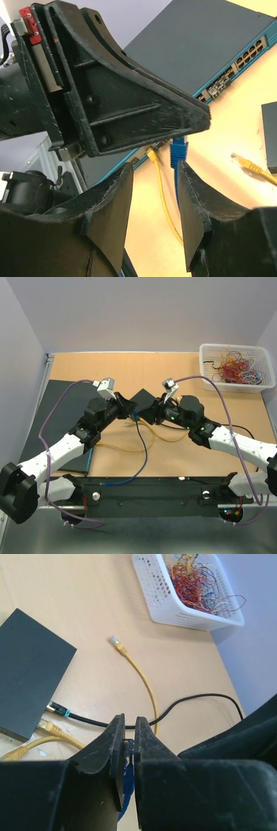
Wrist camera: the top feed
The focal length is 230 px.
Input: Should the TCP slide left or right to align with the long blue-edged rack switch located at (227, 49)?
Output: right
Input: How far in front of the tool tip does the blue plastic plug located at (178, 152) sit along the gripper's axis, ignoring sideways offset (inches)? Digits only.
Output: 0.8
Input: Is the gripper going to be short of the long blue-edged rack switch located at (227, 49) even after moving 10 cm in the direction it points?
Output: yes
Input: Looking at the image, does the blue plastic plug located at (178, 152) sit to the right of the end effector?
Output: yes
